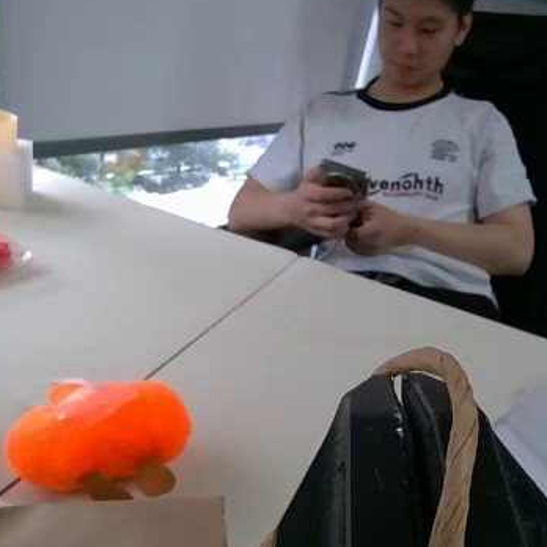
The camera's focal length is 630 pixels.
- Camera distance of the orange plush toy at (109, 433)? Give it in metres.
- approximately 0.317 metres
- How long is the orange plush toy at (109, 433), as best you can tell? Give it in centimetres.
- approximately 9.0 centimetres
